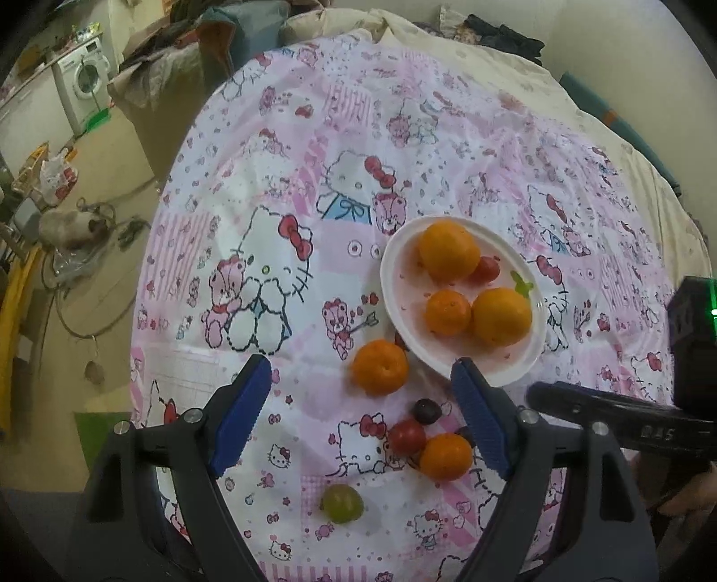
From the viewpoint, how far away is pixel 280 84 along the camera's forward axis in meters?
0.336

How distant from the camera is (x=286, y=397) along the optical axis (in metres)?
0.191

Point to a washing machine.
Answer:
[83, 85]

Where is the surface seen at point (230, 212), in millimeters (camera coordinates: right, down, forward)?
(-134, -77, 257)

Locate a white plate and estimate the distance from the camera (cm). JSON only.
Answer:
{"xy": [397, 287], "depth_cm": 26.3}

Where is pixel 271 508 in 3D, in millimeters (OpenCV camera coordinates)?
(-65, 162, 146)

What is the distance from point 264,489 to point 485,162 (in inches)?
20.08

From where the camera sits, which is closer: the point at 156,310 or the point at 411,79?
the point at 156,310

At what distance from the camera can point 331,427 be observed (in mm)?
195

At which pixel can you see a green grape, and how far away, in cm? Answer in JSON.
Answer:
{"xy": [342, 502], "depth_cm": 15.0}

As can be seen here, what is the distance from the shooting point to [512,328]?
22.1 centimetres

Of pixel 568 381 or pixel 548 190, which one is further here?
pixel 548 190

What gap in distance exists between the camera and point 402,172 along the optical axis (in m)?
0.340

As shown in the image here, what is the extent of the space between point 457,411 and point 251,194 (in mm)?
294

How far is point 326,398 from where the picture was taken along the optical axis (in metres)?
0.204

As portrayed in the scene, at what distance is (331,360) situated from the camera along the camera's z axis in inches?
8.58

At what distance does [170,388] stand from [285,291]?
137 millimetres

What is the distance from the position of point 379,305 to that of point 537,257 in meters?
0.239

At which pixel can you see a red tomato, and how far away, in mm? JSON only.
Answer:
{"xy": [486, 269], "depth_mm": 279}

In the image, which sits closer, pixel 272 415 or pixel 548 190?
pixel 272 415

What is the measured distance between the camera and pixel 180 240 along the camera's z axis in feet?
0.850
